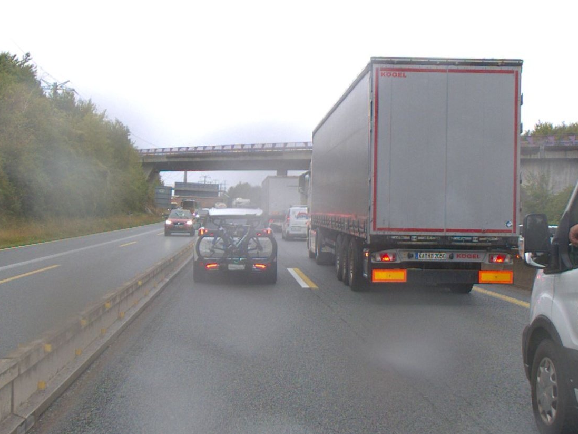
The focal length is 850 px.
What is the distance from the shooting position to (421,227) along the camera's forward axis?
46.2 feet

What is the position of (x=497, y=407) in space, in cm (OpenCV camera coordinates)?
(164, 143, 678)

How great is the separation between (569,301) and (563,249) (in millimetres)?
344

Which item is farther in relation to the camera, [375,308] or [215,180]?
[215,180]

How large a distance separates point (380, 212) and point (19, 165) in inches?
1466

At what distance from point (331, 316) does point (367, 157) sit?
9.27 ft

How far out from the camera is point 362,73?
1415 centimetres

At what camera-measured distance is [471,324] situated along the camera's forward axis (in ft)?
39.2

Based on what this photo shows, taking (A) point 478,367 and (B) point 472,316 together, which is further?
(B) point 472,316

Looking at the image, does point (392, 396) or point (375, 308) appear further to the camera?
point (375, 308)

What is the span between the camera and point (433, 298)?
1585cm

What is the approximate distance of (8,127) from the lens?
53868mm

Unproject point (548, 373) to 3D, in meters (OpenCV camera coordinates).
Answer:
(1.80, 1.03, 5.95)

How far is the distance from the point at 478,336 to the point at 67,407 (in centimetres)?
594

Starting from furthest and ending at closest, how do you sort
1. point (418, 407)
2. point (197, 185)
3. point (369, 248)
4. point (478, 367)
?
point (197, 185) > point (369, 248) > point (478, 367) > point (418, 407)

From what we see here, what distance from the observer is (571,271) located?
5.70m

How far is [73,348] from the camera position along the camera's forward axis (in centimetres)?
761

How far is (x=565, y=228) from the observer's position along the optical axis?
5603 millimetres

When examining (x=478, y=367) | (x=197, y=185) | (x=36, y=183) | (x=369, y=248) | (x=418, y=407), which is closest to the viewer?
(x=418, y=407)

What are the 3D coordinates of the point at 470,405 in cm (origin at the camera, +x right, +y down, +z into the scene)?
(146, 145, 690)

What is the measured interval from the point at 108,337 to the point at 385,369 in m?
2.84

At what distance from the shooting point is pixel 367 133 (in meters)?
14.1

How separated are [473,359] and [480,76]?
642 centimetres
